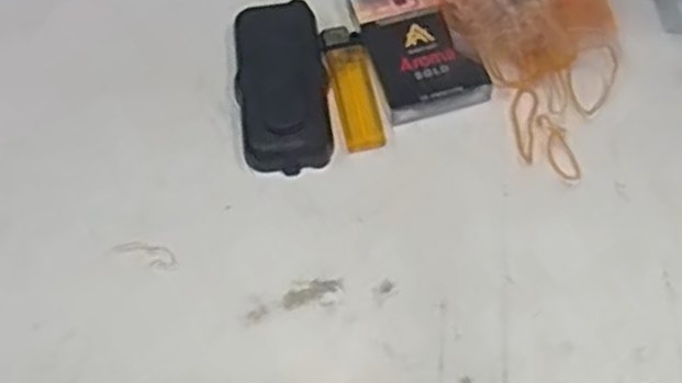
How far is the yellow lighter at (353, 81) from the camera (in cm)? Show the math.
Edge pixels: (338, 26), (367, 151)
Actual span ≈ 7.5 cm
Span in pixels = sqrt((367 - 338)^2 + (151 - 26)^2) = 128 px
Focal length ≈ 850 px
Depth = focal length * actual span / span in pixels = 850 * 7.5 / 128 = 49.8 cm
